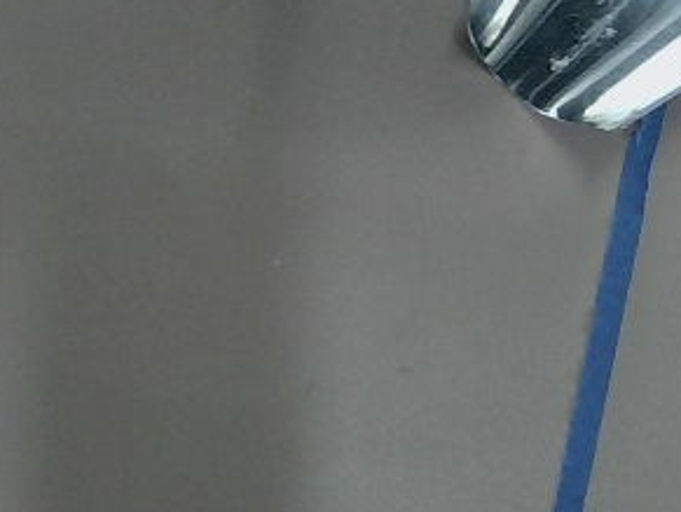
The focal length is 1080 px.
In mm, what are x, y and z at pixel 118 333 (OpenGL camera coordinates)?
(-76, -26, -376)

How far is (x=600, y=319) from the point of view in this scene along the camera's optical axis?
367mm

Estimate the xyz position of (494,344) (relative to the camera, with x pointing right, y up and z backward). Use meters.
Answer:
(0.052, -0.030, -0.370)

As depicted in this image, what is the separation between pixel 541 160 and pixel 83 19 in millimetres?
162

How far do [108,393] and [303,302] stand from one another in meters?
0.07

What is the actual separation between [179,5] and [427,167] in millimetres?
100

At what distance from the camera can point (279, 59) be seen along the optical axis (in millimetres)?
361

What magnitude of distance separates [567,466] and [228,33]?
0.19 m

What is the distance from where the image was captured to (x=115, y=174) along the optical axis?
36.9 centimetres

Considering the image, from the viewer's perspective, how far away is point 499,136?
361 mm

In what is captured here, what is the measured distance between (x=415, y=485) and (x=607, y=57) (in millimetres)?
157

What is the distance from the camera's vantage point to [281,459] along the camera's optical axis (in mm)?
379

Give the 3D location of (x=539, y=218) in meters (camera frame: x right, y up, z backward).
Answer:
(0.067, 0.013, -0.364)

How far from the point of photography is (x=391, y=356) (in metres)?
0.37

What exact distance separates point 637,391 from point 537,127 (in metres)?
0.10

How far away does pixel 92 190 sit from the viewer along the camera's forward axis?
37.0 centimetres

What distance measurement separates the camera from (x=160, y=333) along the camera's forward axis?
1.231 ft

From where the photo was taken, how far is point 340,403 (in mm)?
375
